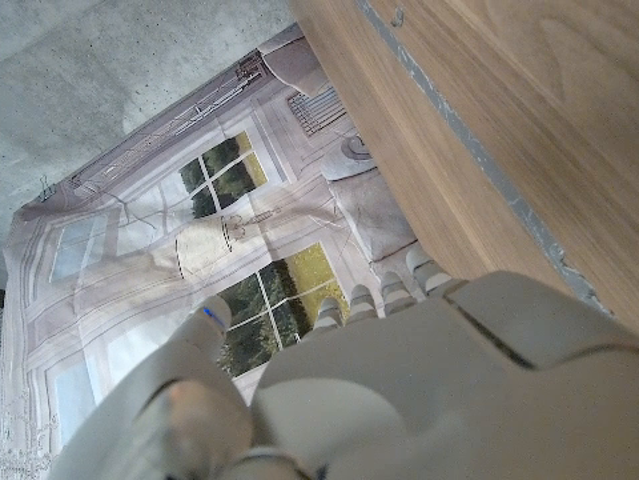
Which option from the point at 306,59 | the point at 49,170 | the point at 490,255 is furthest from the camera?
the point at 49,170

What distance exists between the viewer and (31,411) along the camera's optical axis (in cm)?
51.6

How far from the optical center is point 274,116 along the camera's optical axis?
0.704 meters

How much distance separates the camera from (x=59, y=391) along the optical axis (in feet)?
1.677

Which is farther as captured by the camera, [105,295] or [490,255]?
[105,295]

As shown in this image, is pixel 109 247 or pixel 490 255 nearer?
pixel 490 255

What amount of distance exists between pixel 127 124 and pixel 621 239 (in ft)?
3.619

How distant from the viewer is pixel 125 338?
1.658ft

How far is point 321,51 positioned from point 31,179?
0.980 metres

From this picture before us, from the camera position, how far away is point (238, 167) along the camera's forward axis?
67.5 cm

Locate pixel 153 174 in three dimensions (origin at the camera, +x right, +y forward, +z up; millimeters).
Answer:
(-418, 743, 152)

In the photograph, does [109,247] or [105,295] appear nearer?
[105,295]

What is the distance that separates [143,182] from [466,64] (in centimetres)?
76.3

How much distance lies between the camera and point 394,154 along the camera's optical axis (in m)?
0.445

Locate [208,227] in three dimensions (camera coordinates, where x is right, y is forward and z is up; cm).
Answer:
(-23.2, 61.4, 2.4)

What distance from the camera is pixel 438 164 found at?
0.321m

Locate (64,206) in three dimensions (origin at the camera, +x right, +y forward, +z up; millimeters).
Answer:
(-678, 777, 82)

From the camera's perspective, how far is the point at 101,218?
2.338 ft

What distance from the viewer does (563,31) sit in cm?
14.4

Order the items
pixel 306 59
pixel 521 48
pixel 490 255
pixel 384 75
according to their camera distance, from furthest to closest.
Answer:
1. pixel 306 59
2. pixel 384 75
3. pixel 490 255
4. pixel 521 48

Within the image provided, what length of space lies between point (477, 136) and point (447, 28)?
2.96 inches

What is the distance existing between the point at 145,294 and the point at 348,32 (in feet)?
1.737

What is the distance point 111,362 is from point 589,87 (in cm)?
65.5
